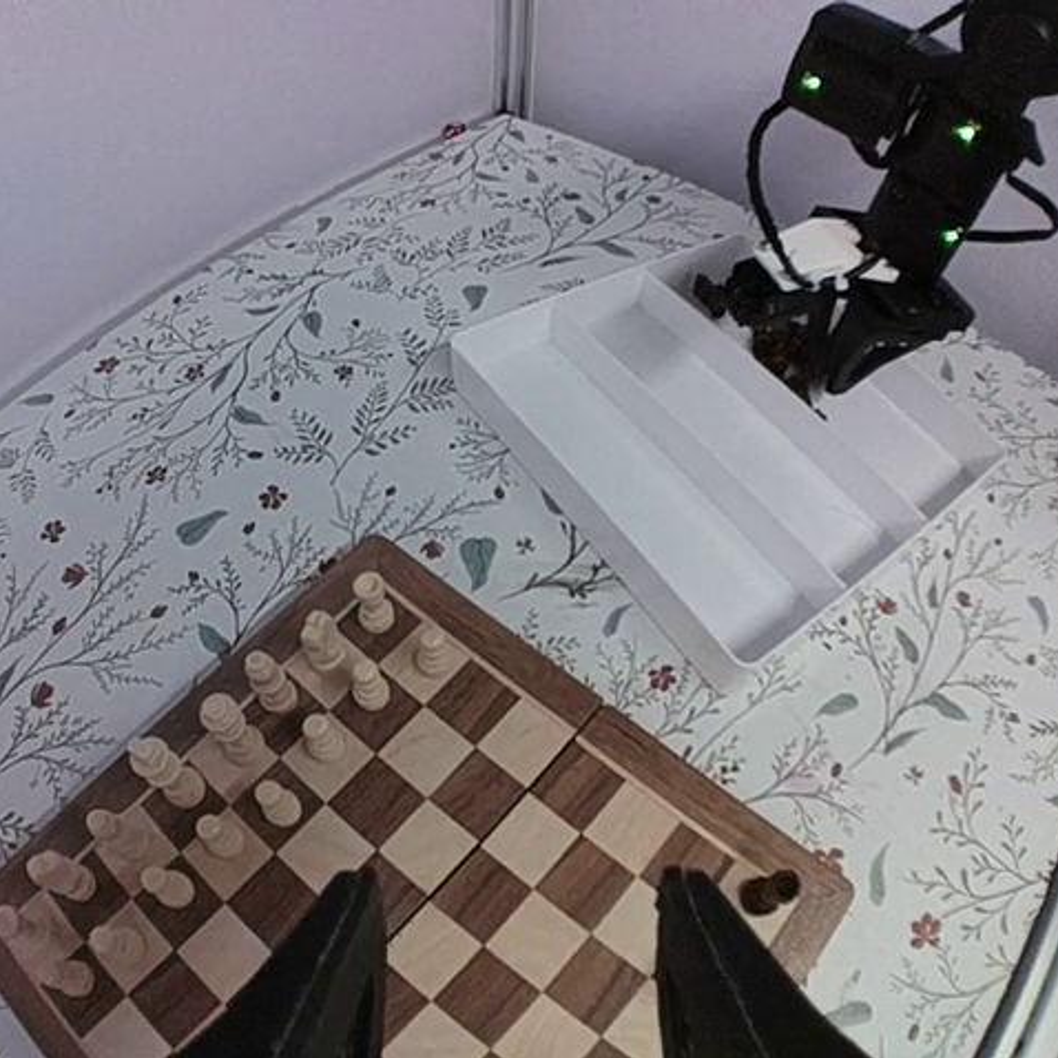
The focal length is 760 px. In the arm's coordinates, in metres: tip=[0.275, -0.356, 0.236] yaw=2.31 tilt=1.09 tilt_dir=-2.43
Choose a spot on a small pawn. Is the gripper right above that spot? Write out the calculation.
Small pawn: at (375, 609)
Going straight down, the gripper lands at: (493, 972)
Gap right in the image ≈ -0.057 m
Gap up in the image ≈ 0.156 m
Image right, in the arm's axes = (cos(yaw), sin(yaw)) = (cos(2.31), sin(2.31)) = (-0.674, 0.739)
Image up, in the arm's axes = (-sin(yaw), cos(yaw)) = (-0.739, -0.674)
Move = gap right · image right + gap up · image up = -0.057 · (-0.674, 0.739) + 0.156 · (-0.739, -0.674) = (-0.077, -0.147) m
Goal = tip + move = (0.275, -0.356) + (-0.077, -0.147) = (0.198, -0.503) m
Length of the move = √((-0.077)² + (-0.147)²) = 0.166 m
Lined up (within 0.02 m)? 0.166 ≥ 0.02, so no
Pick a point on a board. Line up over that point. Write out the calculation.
Board: at (516, 817)
Going straight down, the gripper lands at: (493, 972)
Gap right in the image ≈ 0.009 m
Gap up in the image ≈ 0.065 m
Image right, in the arm's axes = (cos(yaw), sin(yaw)) = (cos(2.31), sin(2.31)) = (-0.674, 0.739)
Image up, in the arm's axes = (-sin(yaw), cos(yaw)) = (-0.739, -0.674)
Move = gap right · image right + gap up · image up = 0.009 · (-0.674, 0.739) + 0.065 · (-0.739, -0.674) = (-0.054, -0.037) m
Goal = tip + move = (0.275, -0.356) + (-0.054, -0.037) = (0.221, -0.393) m
Length of the move = √((-0.054)² + (-0.037)²) = 0.065 m
Lined up before the move (within 0.02 m)? 0.065 ≥ 0.02, so no
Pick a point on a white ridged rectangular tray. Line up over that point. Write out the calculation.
White ridged rectangular tray: at (738, 510)
Going straight down, the gripper lands at: (493, 972)
Gap right in the image ≈ 0.131 m
Gap up in the image ≈ 0.235 m
Image right, in the arm's axes = (cos(yaw), sin(yaw)) = (cos(2.31), sin(2.31)) = (-0.674, 0.739)
Image up, in the arm's axes = (-sin(yaw), cos(yaw)) = (-0.739, -0.674)
Move = gap right · image right + gap up · image up = 0.131 · (-0.674, 0.739) + 0.235 · (-0.739, -0.674) = (-0.262, -0.062) m
Goal = tip + move = (0.275, -0.356) + (-0.262, -0.062) = (0.013, -0.418) m
Length of the move = √((-0.262)² + (-0.062)²) = 0.269 m
Lined up before the move (within 0.02 m)? 0.269 ≥ 0.02, so no
